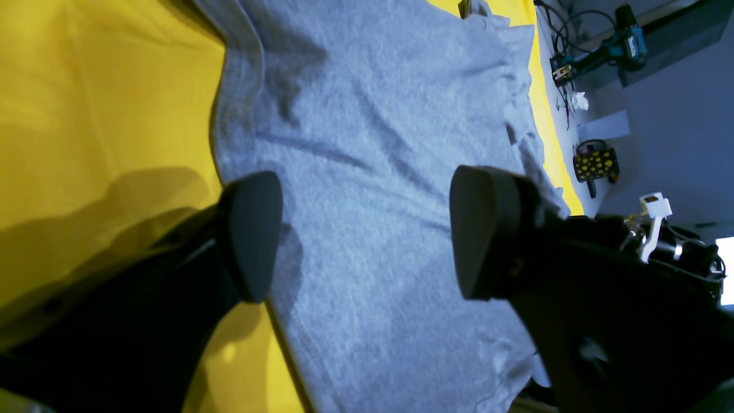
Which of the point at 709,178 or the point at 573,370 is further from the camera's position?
the point at 709,178

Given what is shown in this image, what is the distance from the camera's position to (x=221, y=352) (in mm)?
143

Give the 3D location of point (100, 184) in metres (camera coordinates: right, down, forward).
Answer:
(-0.108, -0.010, 0.122)

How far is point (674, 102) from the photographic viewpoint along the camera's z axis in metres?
1.096

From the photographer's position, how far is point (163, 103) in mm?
141

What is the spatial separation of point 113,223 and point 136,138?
0.121 feet

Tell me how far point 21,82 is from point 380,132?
0.596ft

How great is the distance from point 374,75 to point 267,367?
0.678 feet

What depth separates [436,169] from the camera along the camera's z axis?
27.9 cm

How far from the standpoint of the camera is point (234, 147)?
0.159m

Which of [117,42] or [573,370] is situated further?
[117,42]

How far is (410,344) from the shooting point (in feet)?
0.743

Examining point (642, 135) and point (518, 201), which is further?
point (642, 135)

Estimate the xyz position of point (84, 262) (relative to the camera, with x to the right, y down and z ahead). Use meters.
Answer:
(-0.108, 0.020, 0.115)

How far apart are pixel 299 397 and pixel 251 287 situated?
0.108m

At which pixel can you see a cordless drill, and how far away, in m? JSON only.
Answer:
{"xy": [621, 43], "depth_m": 0.708}

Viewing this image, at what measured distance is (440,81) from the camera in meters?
0.308

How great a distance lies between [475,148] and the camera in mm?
340
